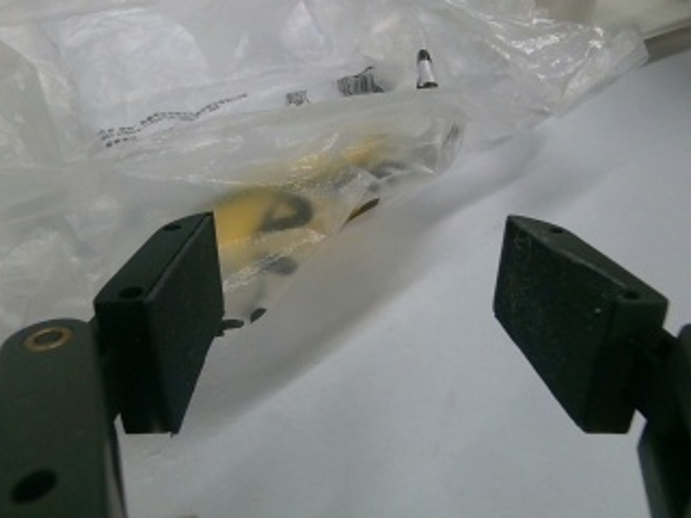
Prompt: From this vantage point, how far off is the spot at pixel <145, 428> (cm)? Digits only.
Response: 7.8

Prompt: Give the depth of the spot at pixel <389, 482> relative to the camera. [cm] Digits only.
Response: 15.3

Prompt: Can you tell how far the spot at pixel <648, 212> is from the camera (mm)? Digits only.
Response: 266

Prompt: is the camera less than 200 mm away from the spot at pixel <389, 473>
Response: Yes

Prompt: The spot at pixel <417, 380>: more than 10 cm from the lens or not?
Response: Yes

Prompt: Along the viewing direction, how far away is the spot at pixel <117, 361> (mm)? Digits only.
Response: 73

